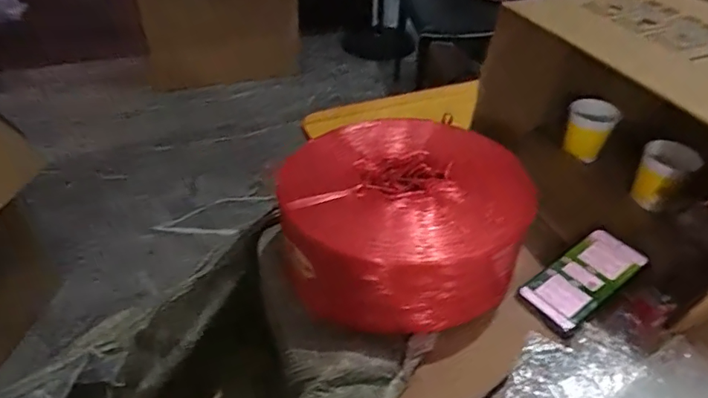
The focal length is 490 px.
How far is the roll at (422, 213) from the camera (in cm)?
59.9
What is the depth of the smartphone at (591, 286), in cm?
61.1
